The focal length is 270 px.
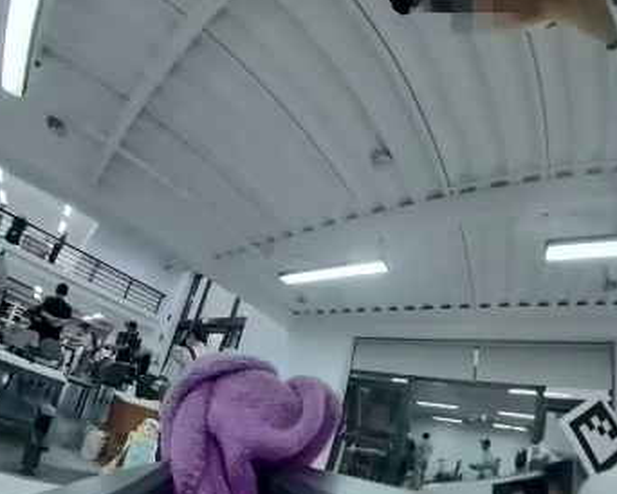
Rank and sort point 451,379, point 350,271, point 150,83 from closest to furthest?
point 150,83
point 350,271
point 451,379

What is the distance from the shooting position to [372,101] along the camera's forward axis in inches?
68.47

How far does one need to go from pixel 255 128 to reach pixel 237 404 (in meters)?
2.138

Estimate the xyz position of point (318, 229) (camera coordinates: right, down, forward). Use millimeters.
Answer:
(98, -168, 2843)

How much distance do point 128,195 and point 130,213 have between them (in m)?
0.213

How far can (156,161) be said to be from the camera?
2.264 meters

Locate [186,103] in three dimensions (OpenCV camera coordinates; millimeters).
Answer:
(-771, -1068, 1809)

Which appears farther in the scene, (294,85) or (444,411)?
(444,411)

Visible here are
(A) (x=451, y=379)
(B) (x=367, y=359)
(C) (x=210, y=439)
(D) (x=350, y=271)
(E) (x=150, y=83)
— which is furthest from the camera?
(B) (x=367, y=359)

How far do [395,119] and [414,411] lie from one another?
3328 mm

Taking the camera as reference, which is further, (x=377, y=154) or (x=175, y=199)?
(x=175, y=199)

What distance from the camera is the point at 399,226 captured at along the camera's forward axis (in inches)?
93.57

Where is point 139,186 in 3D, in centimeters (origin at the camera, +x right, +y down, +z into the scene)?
(-166.8, -72.7, 253.2)

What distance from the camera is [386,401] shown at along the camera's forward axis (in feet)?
11.501

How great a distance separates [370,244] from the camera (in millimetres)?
2780

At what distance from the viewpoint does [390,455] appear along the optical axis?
3046 millimetres

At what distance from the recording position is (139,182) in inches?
97.88

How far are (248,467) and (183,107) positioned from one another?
223.8 cm

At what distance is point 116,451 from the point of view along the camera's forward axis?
5.578ft

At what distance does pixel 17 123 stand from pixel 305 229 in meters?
3.099

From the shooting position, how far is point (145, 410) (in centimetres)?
201.2

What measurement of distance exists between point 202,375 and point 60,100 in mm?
2774

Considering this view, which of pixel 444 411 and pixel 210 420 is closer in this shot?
pixel 210 420
